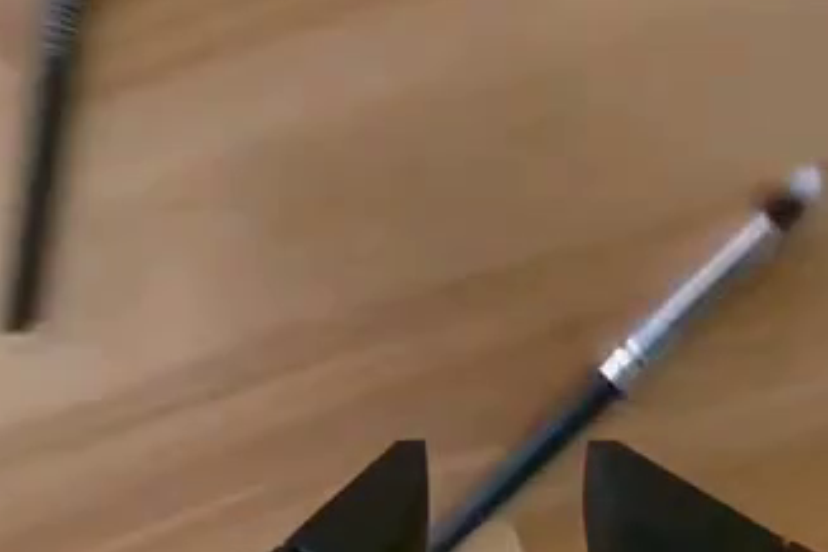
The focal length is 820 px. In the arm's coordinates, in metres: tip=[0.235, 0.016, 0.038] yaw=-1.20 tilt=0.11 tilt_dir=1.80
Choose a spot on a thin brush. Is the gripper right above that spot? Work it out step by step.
Thin brush: pixel (654, 335)
Spot straight below the gripper: (529, 340)
Error right in the image ≈ 0.023 m
Error up in the image ≈ 0.002 m
Image right, in the arm's axes = (cos(yaw), sin(yaw)) = (cos(-1.20), sin(-1.20)) = (0.362, -0.932)
Image up, in the arm's axes = (-sin(yaw), cos(yaw)) = (0.932, 0.362)
Move = error right × image right + error up × image up = 0.023 × (0.362, -0.932) + 0.002 × (0.932, 0.362) = (0.010, -0.021) m
Target = tip + move = (0.235, 0.016) + (0.010, -0.021) = (0.245, -0.005) m
Distance to move = √(0.010² + (-0.021)²) = 0.023 m
Lined up (within 0.02 m)? 0.023 ≥ 0.02, so no
